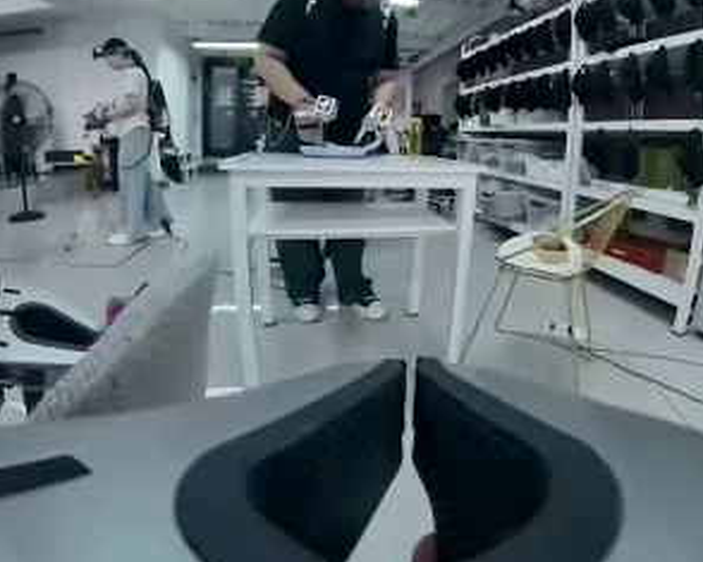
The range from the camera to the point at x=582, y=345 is 138.0 cm.
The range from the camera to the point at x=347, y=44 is 118.3 cm.
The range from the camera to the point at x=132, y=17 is 385.1 cm.
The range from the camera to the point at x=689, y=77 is 95.6 cm.
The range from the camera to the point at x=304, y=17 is 111.0 cm.
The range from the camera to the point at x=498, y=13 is 319.2 cm.
